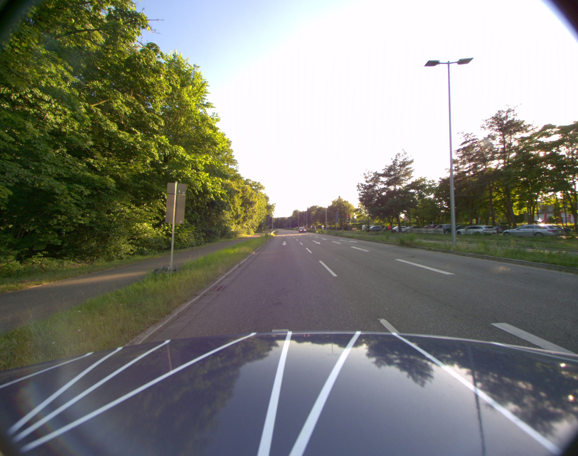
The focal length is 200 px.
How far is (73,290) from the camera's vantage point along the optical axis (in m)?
5.43

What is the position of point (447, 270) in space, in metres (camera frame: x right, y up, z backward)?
(5.49, -1.41, -7.06)

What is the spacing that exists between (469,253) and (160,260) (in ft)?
48.7

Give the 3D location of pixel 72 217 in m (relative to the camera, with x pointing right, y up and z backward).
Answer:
(-8.41, 0.49, -7.85)

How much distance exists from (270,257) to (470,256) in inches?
368

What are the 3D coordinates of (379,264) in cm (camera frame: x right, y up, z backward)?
(377, -144, -857)

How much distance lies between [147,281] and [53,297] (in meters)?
1.92

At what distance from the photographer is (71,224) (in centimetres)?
760

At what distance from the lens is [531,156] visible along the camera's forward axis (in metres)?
29.0

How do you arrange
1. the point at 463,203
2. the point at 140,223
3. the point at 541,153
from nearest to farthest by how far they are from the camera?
the point at 140,223 → the point at 541,153 → the point at 463,203

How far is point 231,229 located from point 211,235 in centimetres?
781

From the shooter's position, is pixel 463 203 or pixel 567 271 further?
pixel 463 203

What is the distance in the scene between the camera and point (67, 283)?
5.96m

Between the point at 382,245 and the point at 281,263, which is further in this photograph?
the point at 382,245

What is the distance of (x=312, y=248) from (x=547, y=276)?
1107 centimetres

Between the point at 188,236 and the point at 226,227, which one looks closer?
the point at 188,236

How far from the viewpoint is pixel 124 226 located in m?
9.97

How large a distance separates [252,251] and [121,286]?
303 inches

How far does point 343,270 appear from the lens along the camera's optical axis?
25.2 ft

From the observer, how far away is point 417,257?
32.6 ft

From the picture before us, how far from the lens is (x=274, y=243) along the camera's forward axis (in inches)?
854

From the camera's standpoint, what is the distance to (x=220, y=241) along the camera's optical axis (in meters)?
23.9

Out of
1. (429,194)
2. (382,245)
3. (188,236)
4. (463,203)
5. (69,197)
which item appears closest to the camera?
(69,197)
